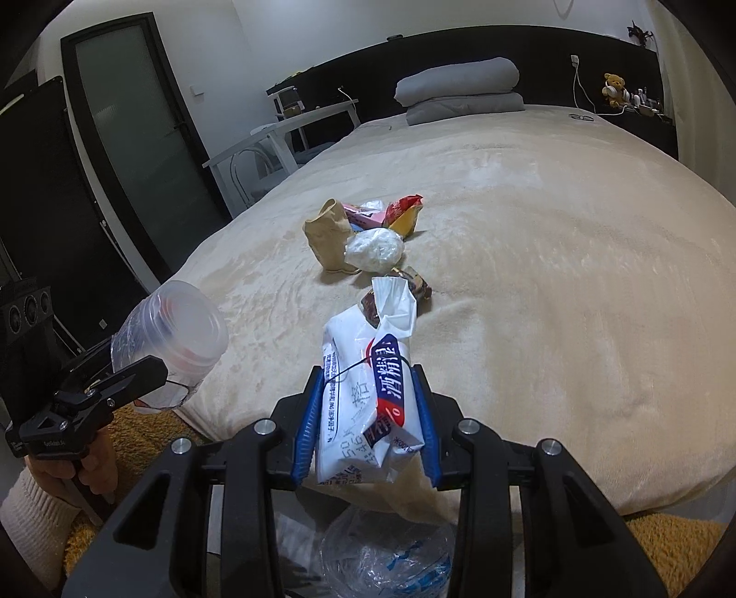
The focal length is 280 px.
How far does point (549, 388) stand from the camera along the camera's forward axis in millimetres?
168

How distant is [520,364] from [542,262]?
0.428 ft

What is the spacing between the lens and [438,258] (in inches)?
11.58

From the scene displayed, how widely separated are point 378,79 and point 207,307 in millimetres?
2022

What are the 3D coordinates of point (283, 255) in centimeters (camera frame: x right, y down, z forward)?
(-13.2, -8.1, 44.4)

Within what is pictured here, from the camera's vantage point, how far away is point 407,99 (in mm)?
1180

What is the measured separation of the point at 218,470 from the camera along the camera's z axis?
0.061m

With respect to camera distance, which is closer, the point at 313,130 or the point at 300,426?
the point at 300,426

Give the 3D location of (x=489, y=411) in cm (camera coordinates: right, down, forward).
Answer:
(8.9, 7.6, 17.7)

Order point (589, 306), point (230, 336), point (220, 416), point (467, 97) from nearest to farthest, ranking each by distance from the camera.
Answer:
point (589, 306) < point (220, 416) < point (230, 336) < point (467, 97)

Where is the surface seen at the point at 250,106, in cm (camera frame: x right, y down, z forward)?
(-85.3, -148.9, 160.9)

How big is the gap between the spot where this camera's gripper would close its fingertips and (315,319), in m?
0.190

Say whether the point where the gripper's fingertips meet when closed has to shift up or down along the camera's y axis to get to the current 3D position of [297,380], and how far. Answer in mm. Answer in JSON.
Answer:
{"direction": "down", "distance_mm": 35}

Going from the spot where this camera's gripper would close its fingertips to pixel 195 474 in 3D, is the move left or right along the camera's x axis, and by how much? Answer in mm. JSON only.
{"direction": "left", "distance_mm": 47}

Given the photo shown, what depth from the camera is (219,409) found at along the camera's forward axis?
266mm

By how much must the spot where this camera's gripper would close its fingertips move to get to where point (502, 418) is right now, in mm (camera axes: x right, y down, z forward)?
(95, 42, 40)

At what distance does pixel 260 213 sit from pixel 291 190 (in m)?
0.157

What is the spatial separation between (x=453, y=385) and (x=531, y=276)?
139 millimetres

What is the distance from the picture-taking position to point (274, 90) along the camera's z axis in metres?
1.706

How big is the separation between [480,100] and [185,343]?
1536 millimetres

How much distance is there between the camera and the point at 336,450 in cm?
8.4

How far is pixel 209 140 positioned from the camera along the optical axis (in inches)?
53.83

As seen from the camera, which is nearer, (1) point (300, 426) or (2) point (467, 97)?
(1) point (300, 426)

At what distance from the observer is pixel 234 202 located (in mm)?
1458

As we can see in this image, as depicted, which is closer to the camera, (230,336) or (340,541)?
(230,336)

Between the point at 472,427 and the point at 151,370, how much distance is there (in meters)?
0.153

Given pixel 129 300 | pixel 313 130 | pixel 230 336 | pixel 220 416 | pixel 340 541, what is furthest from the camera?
pixel 313 130
